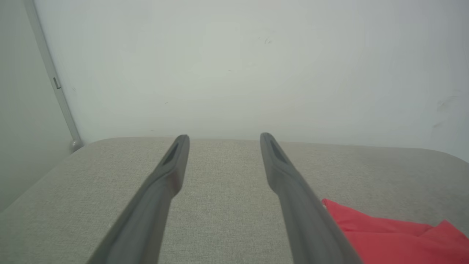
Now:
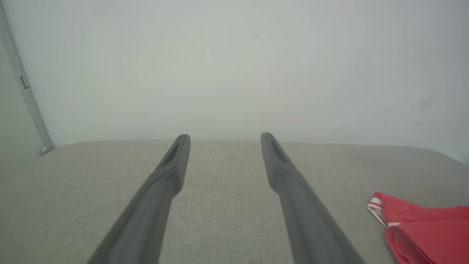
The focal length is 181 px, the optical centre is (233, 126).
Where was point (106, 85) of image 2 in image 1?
[130, 86]
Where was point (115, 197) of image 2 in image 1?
hidden
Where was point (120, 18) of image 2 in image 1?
[143, 24]
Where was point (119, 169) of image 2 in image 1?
[146, 165]
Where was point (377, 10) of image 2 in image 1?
[394, 12]
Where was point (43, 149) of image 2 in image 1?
[73, 143]
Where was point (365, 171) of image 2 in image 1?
[374, 174]
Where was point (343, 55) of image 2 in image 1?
[358, 57]
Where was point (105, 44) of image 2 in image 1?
[129, 49]
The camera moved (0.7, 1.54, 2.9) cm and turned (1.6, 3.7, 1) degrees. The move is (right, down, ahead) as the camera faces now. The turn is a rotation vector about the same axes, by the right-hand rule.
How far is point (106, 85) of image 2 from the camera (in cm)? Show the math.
Same point in image 1: (130, 86)
Lens distortion: small
Corrected for the turn = (130, 86) rotated by (-1.6, -3.7, -1) degrees = (114, 92)
Shift in x = 114 − 106 = 8 px, too small to triangulate
Depth by eye ≈ 53.8 cm
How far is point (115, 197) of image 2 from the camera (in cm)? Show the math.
Same point in image 1: hidden, so can't triangulate
Depth by eye ≈ 26.7 cm
